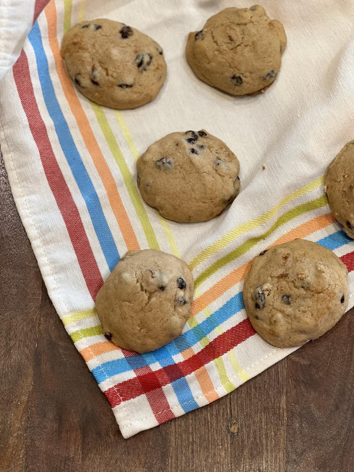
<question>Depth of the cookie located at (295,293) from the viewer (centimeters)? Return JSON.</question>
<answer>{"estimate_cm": 37.4}</answer>
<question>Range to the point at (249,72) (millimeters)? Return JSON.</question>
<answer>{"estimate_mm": 406}</answer>
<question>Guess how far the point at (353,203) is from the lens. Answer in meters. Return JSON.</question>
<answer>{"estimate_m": 0.382}</answer>
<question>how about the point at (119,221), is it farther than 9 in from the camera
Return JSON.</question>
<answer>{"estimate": true}</answer>
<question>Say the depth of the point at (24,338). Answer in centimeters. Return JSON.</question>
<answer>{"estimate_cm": 39.1}</answer>
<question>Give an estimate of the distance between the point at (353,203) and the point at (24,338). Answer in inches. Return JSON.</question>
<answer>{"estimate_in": 8.5}</answer>
